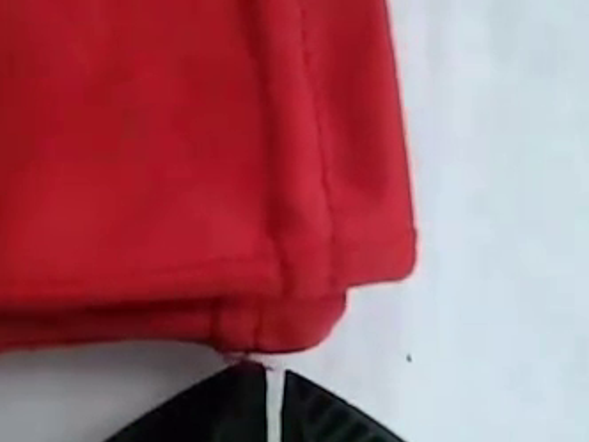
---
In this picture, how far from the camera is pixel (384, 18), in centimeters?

Close to 12.8 centimeters.

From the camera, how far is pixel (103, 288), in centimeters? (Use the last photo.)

Its depth is about 11.7 centimeters.

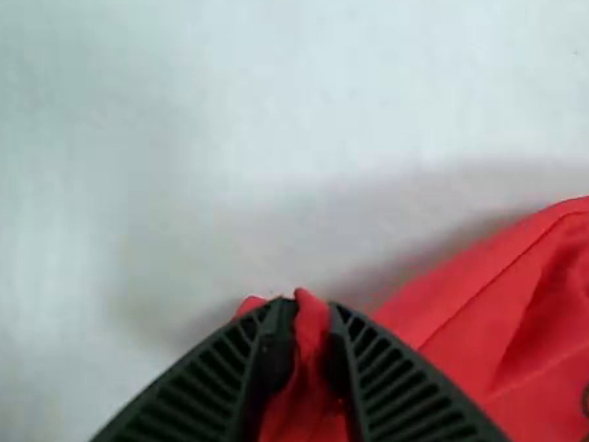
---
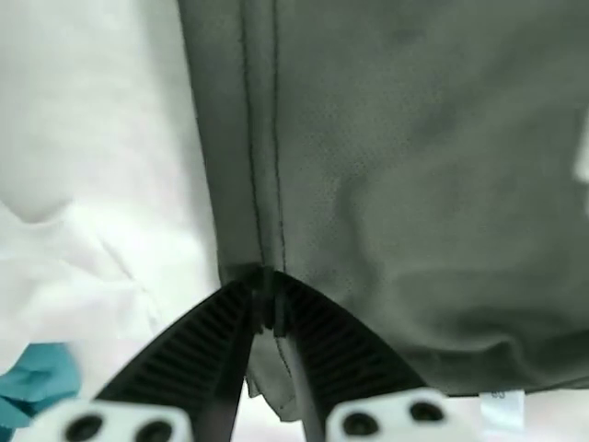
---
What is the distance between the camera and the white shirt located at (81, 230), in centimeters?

Close to 12.1 centimeters.

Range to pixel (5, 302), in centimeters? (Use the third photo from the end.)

It's about 11.5 centimeters away.

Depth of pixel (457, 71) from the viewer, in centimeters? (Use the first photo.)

Estimated at 13.2 centimeters.

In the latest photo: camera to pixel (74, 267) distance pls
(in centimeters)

That's 12.7 centimeters.

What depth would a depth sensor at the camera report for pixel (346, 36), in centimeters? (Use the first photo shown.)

Estimated at 12.7 centimeters.

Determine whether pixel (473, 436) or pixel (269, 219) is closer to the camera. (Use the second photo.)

Pixel (473, 436) is the nearer one.

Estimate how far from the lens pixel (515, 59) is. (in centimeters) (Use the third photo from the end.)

It's 13.3 centimeters away.

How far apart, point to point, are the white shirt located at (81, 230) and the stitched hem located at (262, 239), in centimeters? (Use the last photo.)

Just about 5.3 centimeters.

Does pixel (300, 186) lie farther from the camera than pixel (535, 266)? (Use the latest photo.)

no

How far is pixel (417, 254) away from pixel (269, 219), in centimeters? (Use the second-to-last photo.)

My estimate is 4.9 centimeters.

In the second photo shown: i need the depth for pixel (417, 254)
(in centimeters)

The depth is 18.8 centimeters.

